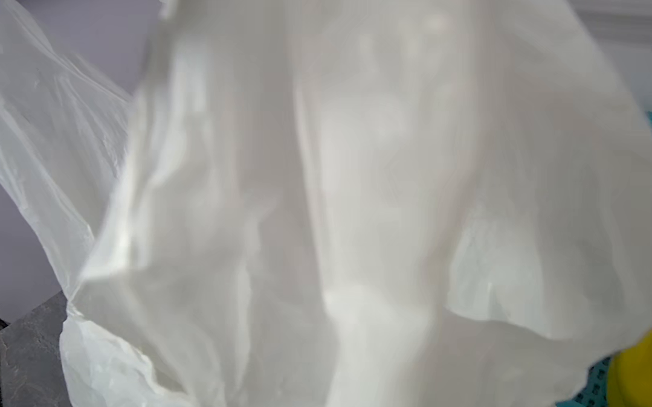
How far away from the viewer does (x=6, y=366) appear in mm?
576

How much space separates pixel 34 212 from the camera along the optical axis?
18.0 centimetres

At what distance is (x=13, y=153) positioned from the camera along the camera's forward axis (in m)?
0.17

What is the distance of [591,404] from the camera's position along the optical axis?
0.34 m
